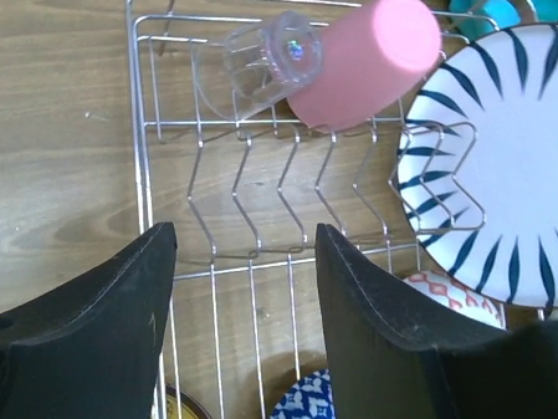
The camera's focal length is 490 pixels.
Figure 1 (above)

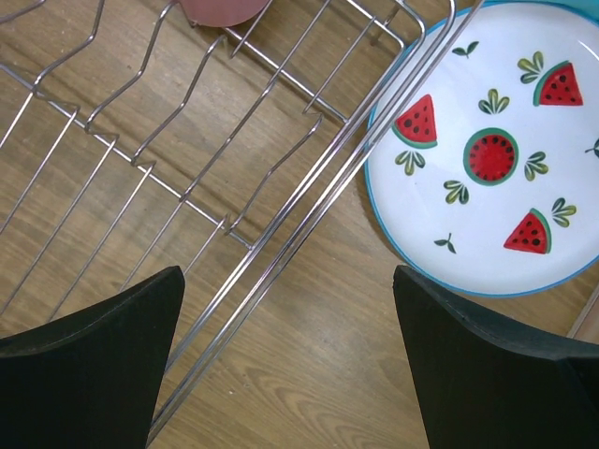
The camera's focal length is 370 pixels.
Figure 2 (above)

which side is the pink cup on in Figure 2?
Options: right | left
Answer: left
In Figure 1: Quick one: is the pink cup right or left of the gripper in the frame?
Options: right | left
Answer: right
